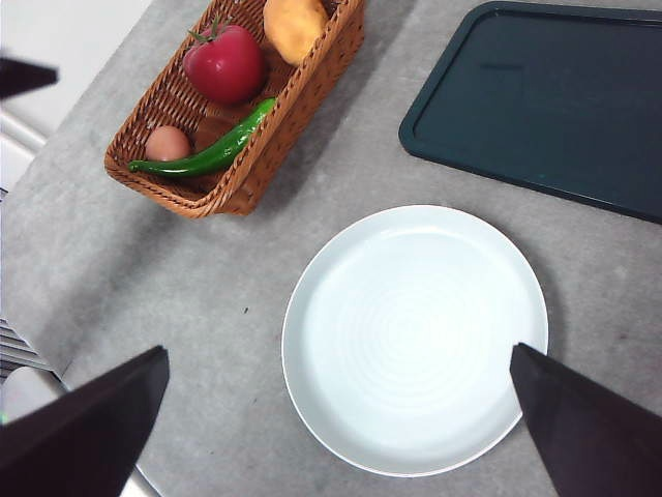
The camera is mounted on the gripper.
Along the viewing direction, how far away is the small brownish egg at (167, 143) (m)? The camera is 0.477 m from the small brownish egg at (167, 143).
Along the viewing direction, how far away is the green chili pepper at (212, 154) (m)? The camera is 0.453 m from the green chili pepper at (212, 154).
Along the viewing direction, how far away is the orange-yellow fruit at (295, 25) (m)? The camera is 0.435 m from the orange-yellow fruit at (295, 25).
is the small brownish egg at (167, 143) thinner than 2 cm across No
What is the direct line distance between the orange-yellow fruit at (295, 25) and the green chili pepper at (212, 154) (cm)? I'd say 14.3 cm.
